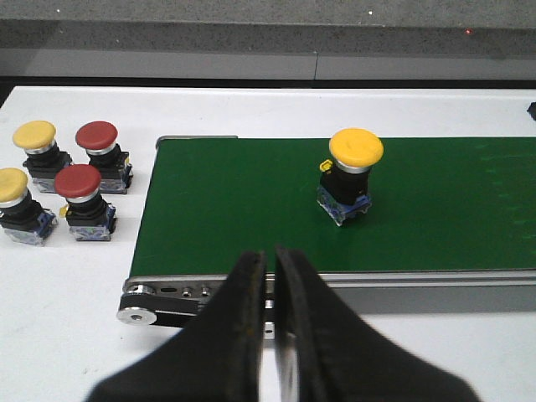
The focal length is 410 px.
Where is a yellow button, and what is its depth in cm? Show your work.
Location: (356, 146)
Endpoints: (329, 147), (383, 147)
Size in the image = 383 − 329 = 54 px
Actual size ≈ 3.9 cm
Distance from the camera = focal length × actual size ÷ size in the image = 410 × 3.9 ÷ 54 = 29.6 cm
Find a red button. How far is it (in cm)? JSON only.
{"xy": [77, 180], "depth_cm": 35.6}
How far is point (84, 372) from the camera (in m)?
0.325
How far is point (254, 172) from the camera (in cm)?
37.8
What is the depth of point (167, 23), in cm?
50.2
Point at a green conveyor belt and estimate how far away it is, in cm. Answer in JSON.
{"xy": [453, 208], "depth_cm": 35.5}
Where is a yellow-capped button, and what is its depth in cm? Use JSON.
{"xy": [13, 179], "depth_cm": 35.5}
